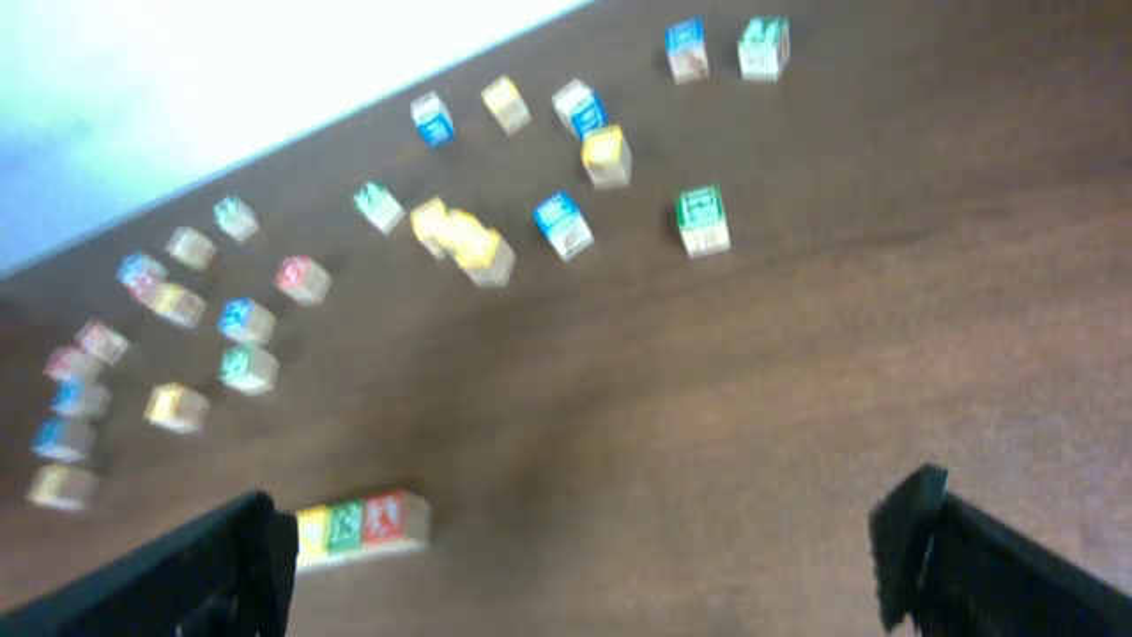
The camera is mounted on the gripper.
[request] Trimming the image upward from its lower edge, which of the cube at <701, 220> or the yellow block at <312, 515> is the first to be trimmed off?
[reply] The yellow block
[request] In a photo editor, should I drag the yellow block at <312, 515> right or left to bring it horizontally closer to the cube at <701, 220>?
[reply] Right
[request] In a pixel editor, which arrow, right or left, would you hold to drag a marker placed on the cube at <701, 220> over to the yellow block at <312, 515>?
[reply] Left
